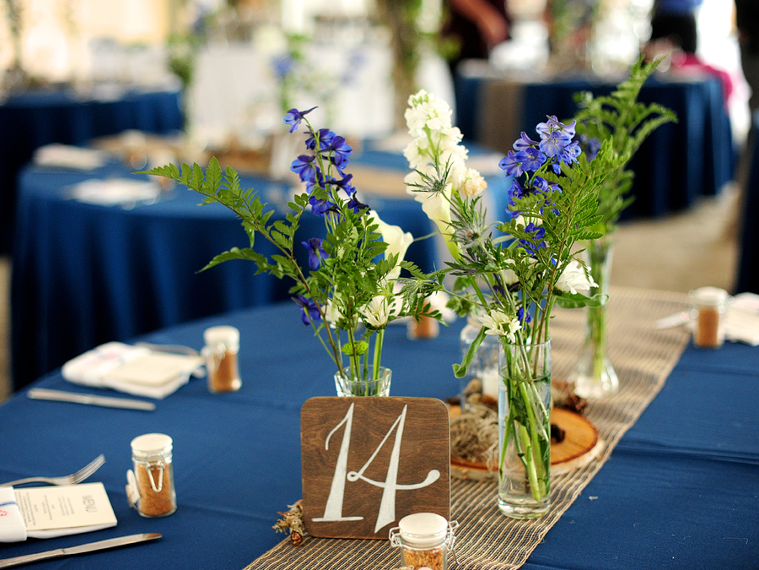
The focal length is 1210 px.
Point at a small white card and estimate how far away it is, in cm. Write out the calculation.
Location: (65, 507)
Endpoints: (18, 506), (112, 507)
Size in the image = sqrt((112 - 18)^2 + (507 - 506)^2) = 94 px
Real size: about 10.4 cm
Distance = focal length * real size / size in the image = 1210 * 10.4 / 94 = 133.9 cm
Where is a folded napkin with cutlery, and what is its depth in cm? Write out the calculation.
Location: (132, 369)
Endpoints: (63, 367), (201, 372)
Size in the image = sqrt((201 - 63)^2 + (372 - 367)^2) = 138 px
Real size: about 19.2 cm
Distance = focal length * real size / size in the image = 1210 * 19.2 / 138 = 168.3 cm
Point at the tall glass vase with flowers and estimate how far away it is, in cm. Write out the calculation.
Location: (512, 270)
Endpoints: (441, 101), (539, 513)
Size in the image = sqrt((539 - 441)^2 + (513 - 101)^2) = 423 px
Real size: about 42.7 cm
Distance = focal length * real size / size in the image = 1210 * 42.7 / 423 = 122.1 cm
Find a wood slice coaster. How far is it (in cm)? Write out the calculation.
Location: (560, 453)
Endpoints: (450, 472), (597, 435)
Size in the image = sqrt((597 - 450)^2 + (472 - 435)^2) = 152 px
Real size: about 18.0 cm
Distance = focal length * real size / size in the image = 1210 * 18.0 / 152 = 143.3 cm
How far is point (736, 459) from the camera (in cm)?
143.4
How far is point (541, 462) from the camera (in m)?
1.28
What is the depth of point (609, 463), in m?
1.44
